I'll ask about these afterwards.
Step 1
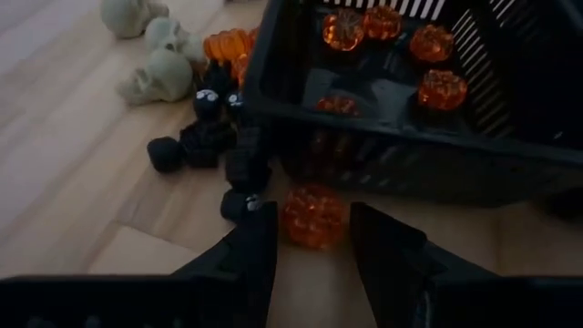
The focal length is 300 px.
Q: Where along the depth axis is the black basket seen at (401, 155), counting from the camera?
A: 8.9 centimeters.
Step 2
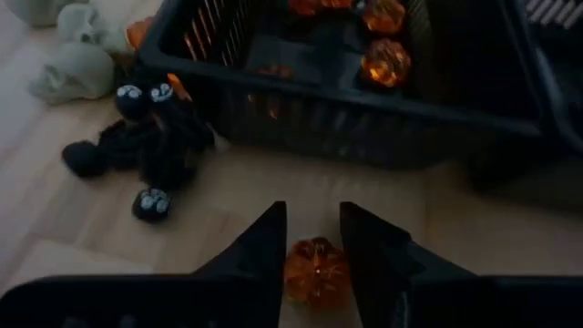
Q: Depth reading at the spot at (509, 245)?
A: Estimated at 11.8 centimeters.
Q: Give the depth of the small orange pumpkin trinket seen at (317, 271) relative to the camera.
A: About 9.7 centimeters.
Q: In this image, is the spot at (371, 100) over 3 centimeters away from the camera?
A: Yes
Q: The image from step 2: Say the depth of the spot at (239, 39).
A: 14.0 centimeters or so.
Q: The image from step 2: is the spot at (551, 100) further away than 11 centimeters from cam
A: No
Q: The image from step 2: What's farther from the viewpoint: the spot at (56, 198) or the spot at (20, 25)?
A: Probably the spot at (20, 25).
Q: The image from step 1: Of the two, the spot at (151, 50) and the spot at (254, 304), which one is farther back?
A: The spot at (151, 50) is deeper.
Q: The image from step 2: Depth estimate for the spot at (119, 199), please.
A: It's 11.1 centimeters away.
